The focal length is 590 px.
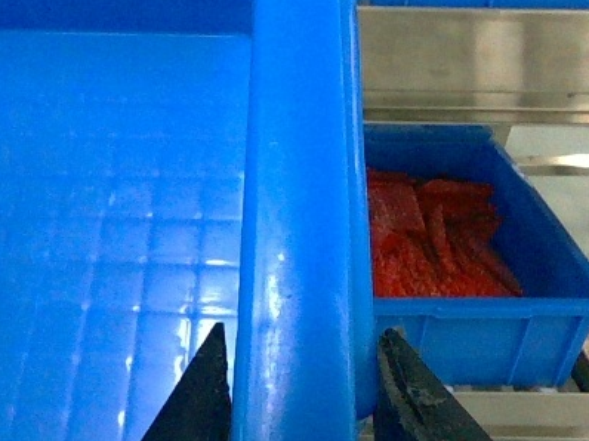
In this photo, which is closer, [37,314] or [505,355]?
[37,314]

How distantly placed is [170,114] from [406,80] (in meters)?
0.301

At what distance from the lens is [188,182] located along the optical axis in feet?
0.882

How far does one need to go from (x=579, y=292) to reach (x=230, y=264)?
28.07 inches

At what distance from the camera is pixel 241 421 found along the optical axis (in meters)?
0.074

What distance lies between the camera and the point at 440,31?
50.7 centimetres

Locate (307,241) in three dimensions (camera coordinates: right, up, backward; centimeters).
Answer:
(0.2, -0.3, -8.8)

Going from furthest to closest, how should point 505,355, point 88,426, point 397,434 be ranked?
point 505,355
point 88,426
point 397,434

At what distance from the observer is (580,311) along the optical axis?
0.808 metres

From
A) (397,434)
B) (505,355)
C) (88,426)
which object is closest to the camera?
(397,434)

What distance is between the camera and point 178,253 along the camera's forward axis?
0.254 metres

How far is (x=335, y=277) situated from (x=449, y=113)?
49.5 cm

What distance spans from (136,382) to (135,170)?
96mm

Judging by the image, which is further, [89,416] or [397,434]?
[89,416]

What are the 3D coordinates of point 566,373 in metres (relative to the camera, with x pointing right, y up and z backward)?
(0.385, -0.218, -0.890)

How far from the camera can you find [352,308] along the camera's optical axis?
0.086 metres

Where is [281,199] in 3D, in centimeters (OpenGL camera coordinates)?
(-0.2, 0.3, -9.0)

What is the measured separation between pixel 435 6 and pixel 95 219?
1.191 ft

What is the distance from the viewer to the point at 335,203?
3.53 inches

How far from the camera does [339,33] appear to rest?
101mm

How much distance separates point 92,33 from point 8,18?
4.2 centimetres

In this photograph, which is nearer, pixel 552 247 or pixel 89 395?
pixel 89 395

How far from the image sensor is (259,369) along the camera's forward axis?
77 millimetres
